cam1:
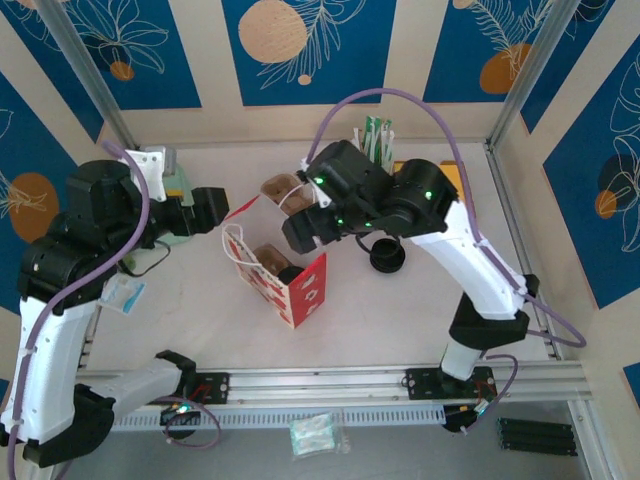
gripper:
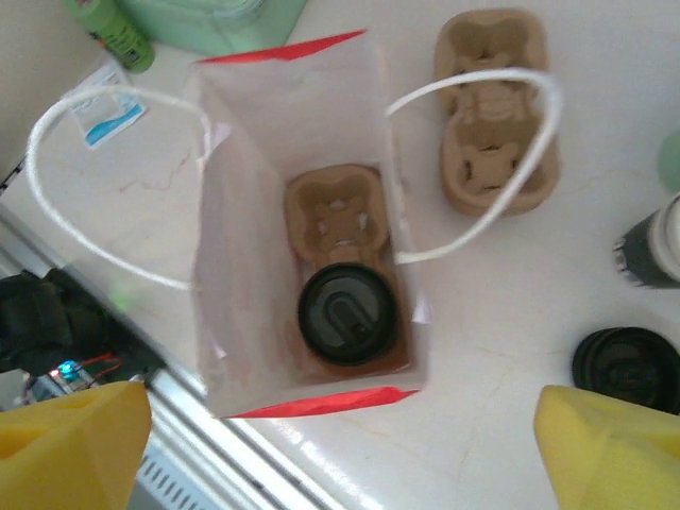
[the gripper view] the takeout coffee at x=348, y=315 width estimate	9 cm.
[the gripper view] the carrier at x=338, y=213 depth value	49 cm.
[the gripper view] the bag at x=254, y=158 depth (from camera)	37 cm.
